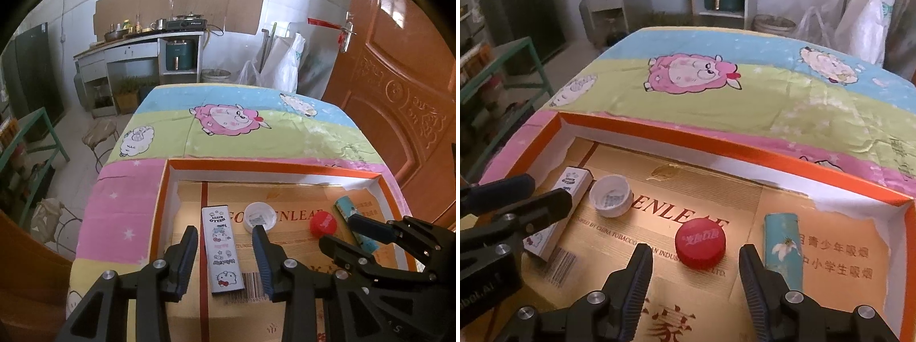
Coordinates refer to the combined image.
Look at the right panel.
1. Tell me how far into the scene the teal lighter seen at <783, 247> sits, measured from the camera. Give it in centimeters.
13.2 centimeters
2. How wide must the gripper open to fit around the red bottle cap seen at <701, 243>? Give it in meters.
0.029 meters
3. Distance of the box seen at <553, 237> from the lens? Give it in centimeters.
14.5 centimeters
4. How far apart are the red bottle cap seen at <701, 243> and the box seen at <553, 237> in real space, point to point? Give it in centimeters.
10.1 centimeters
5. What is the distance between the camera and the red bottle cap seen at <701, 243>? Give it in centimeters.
13.6 centimeters
